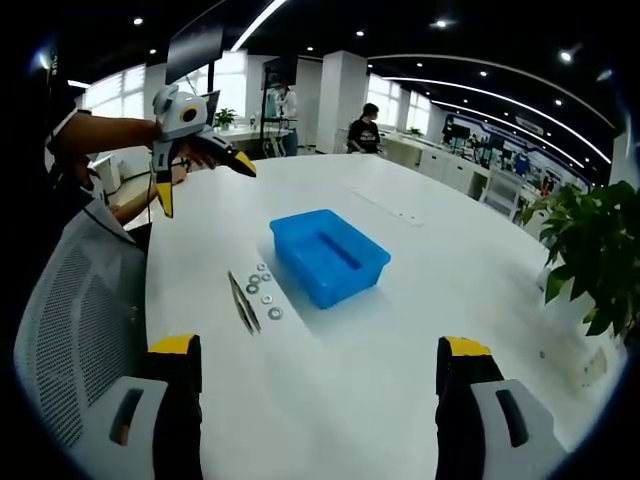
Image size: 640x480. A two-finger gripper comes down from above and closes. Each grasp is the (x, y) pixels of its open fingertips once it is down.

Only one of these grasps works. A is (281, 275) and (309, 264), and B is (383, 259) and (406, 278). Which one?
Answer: A

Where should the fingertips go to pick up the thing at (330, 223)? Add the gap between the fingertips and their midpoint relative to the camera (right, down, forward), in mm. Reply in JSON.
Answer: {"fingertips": [[275, 267], [303, 255]], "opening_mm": 50, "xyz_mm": [-47, 26, 312]}

